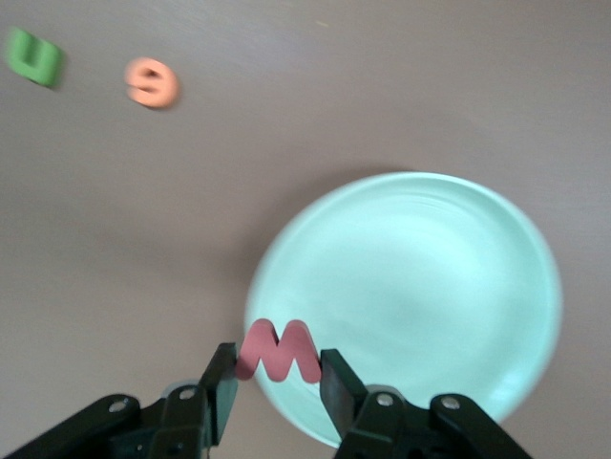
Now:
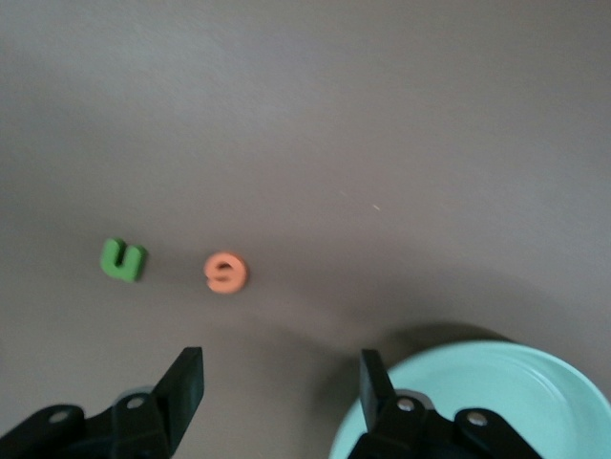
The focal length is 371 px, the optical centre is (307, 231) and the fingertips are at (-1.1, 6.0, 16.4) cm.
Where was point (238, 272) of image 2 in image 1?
[166, 84]
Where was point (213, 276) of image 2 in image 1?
[137, 85]
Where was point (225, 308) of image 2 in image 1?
[153, 123]
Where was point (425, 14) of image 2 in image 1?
out of view
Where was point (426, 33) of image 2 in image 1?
out of view
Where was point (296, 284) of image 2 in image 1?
[231, 104]
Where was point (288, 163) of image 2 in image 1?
out of view
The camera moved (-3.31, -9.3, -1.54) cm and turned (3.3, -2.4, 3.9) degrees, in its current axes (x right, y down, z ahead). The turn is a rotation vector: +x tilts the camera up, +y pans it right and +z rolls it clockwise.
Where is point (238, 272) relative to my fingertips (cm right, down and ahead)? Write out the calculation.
Same point in image 1: (166, 84)
Lens distortion: small
Corrected for the turn = (166, 84) rotated by (-3.3, 2.4, -3.9) degrees = (178, 119)
Disparity in y = 119 - 272 = -153 px
Pixels from centre = 119 - 231 = -112 px
Depth = (focal length * move down - pixels from centre * move ahead) / disparity = (371 * (-9.3) - (-112) * (-1.54)) / (-153) = (-3450.3 - 172.48) / (-153) = -3622.78 / (-153) = 23.7 cm
Right of the camera = (x - centre x) * depth / focal length = (238 - 307) * 23.7 / 371 = -4.4 cm
Down from the camera = (y - centre y) * depth / focal length = (272 - 231) * 23.7 / 371 = 2.6 cm
Offset = (right, down, depth) - fingertips = (-4.4, 2.6, 23.7) - (-1.1, 6.0, 16.4) = (-3.3, -3.4, 7.3) cm
Between the fingers? no
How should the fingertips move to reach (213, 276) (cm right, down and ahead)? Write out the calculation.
Same point in image 1: (137, 85)
Lens distortion: small
Corrected for the turn = (137, 85) rotated by (-3.3, 2.4, -3.9) degrees = (150, 122)
Disparity in y = 122 - 276 = -154 px
Pixels from centre = 122 - 231 = -109 px
Depth = (focal length * move down - pixels from centre * move ahead) / disparity = (371 * (-9.3) - (-109) * (-1.54)) / (-154) = (-3450.3 - 167.86) / (-154) = -3618.16 / (-154) = 23.5 cm
Right of the camera = (x - centre x) * depth / focal length = (213 - 307) * 23.5 / 371 = -6.0 cm
Down from the camera = (y - centre y) * depth / focal length = (276 - 231) * 23.5 / 371 = 2.9 cm
Offset = (right, down, depth) - fingertips = (-6.0, 2.9, 23.5) - (-1.1, 6.0, 16.4) = (-4.9, -3.1, 7.1) cm
Between the fingers? no
